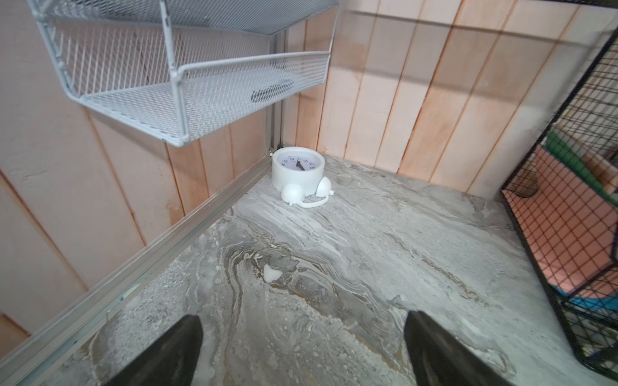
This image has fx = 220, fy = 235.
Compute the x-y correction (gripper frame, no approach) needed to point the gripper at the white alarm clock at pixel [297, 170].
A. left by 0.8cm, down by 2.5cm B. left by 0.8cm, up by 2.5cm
A.
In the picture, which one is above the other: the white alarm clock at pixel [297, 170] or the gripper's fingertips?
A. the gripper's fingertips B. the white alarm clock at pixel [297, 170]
B.
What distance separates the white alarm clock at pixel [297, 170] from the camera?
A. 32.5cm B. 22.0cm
A.
